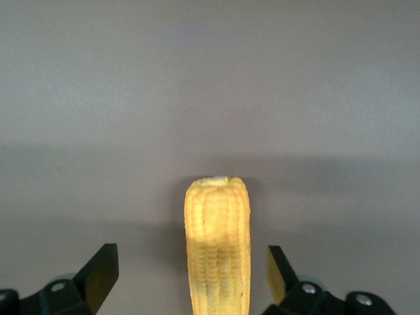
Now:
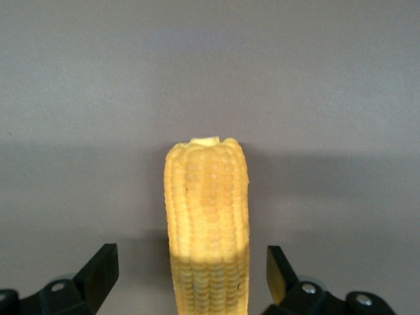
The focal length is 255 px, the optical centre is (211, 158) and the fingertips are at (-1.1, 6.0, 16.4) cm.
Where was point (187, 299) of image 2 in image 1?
[202, 303]
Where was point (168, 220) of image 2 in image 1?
[188, 242]
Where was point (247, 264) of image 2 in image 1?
[248, 277]
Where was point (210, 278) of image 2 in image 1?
[220, 288]
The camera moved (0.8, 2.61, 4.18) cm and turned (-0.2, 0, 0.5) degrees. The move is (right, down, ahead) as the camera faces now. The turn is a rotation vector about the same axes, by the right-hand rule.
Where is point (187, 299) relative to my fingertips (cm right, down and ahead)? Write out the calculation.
Match in image 1: (202, 303)
Lens distortion: small
With the camera's turn undone = (202, 303) rotated by (0.2, 0, -0.5) degrees = (203, 302)
Parallax in x = 203 - 187 = 16 px
Pixels from centre = 203 - 211 = -8 px
Depth = (focal length * move right - pixels from centre * move ahead) / parallax = (255 * 0.8 - (-8) * 4.18) / 16 = (204 - (-33.44)) / 16 = 237.44 / 16 = 14.8 cm
Right of the camera = (x - centre x) * depth / focal length = (187 - 211) * 14.8 / 255 = -1.4 cm
Down from the camera = (y - centre y) * depth / focal length = (299 - 158) * 14.8 / 255 = 8.2 cm
From the fingertips = (right, down, depth) - fingertips = (-1.4, 8.2, 14.8) - (-1.1, 6.0, 16.4) = (-0.3, 2.2, -1.6) cm
Would closing now pinch that exact spot? no
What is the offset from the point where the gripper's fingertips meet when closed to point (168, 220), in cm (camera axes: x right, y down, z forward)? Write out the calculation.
Match in image 1: (188, 242)
Lens distortion: small
With the camera's turn undone = (188, 242) rotated by (0.2, 0, -0.5) degrees = (189, 241)
Parallax in x = 189 - 168 = 21 px
Pixels from centre = 189 - 211 = -22 px
Depth = (focal length * move right - pixels from centre * move ahead) / parallax = (255 * 0.8 - (-22) * 4.18) / 21 = (204 - (-91.96)) / 21 = 295.96 / 21 = 14.1 cm
Right of the camera = (x - centre x) * depth / focal length = (168 - 211) * 14.1 / 255 = -2.4 cm
Down from the camera = (y - centre y) * depth / focal length = (220 - 158) * 14.1 / 255 = 3.4 cm
From the fingertips = (right, down, depth) - fingertips = (-2.4, 3.4, 14.1) - (-1.1, 6.0, 16.4) = (-1.3, -2.6, -2.3) cm
Would closing now pinch that exact spot? no
